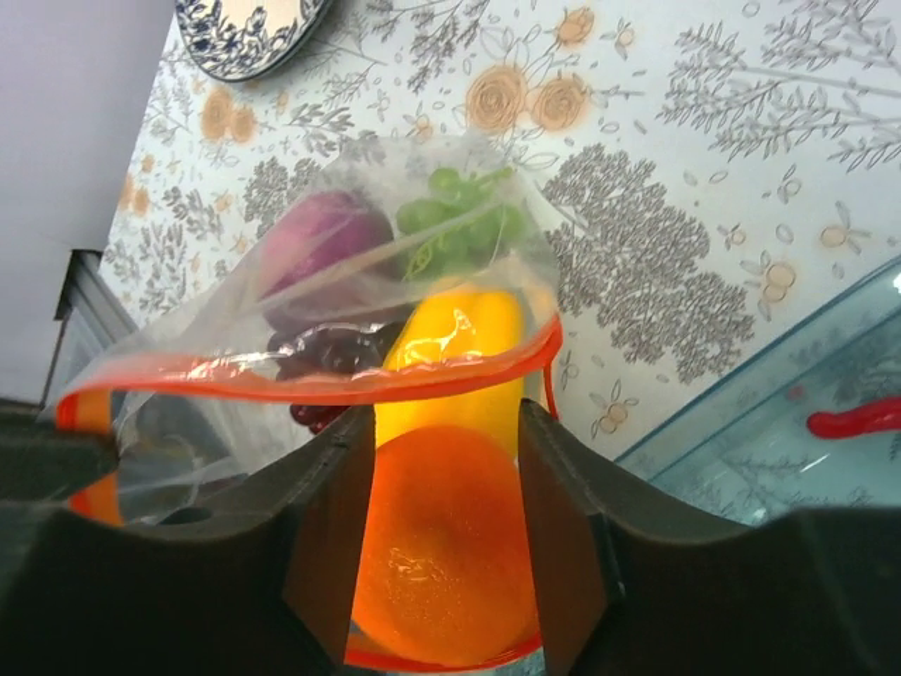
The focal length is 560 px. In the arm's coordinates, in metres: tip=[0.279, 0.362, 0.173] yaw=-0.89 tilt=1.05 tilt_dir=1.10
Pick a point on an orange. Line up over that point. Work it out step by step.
Orange: pixel (445, 595)
Going straight down, the gripper lands at: (628, 392)
Offset right in the image ≈ -0.006 m
Offset up in the image ≈ -0.052 m
Image right, in the arm's axes = (cos(yaw), sin(yaw)) = (cos(-0.89), sin(-0.89)) = (0.629, -0.777)
Image up, in the arm's axes = (-sin(yaw), cos(yaw)) = (0.777, 0.629)
Move = offset right * image right + offset up * image up = -0.006 * (0.629, -0.777) + (-0.052) * (0.777, 0.629) = (-0.044, -0.028) m
Goal = tip + move = (0.279, 0.362) + (-0.044, -0.028) = (0.235, 0.334) m
Distance to move = sqrt((-0.044)^2 + (-0.028)^2) = 0.052 m
Lined up before moving (within 0.02 m)? 0.052 >= 0.02, so no
